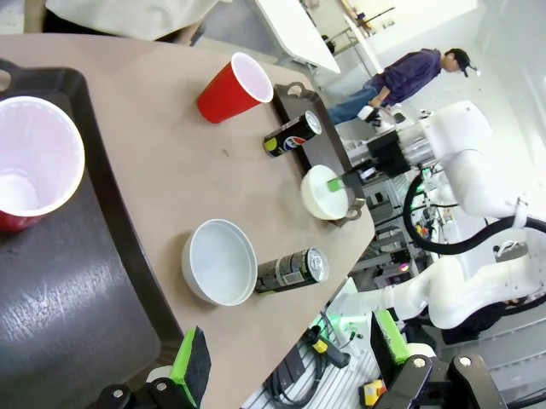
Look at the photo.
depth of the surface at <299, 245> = 61.8 cm
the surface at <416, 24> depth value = 273.8 cm
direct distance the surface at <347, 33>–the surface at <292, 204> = 333.7 cm
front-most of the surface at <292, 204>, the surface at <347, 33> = the surface at <292, 204>
